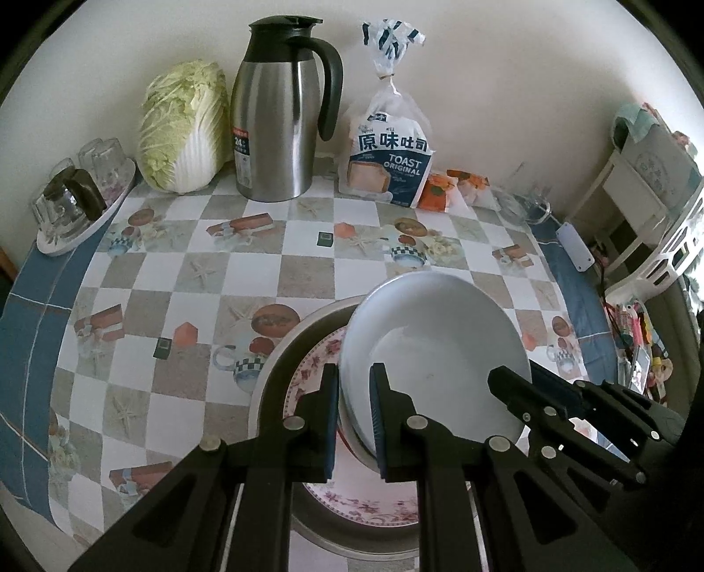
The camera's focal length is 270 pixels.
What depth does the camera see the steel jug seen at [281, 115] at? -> Roughly 27.3 cm from the viewpoint.
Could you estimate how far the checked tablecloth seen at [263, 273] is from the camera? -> 31.0 cm or so.
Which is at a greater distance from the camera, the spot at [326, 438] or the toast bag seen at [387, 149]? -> The toast bag seen at [387, 149] lies farther out.
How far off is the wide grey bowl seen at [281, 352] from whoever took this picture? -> Roughly 20.8 cm from the viewpoint.
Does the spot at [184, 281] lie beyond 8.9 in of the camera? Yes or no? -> Yes.
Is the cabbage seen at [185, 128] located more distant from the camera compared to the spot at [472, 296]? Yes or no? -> Yes.
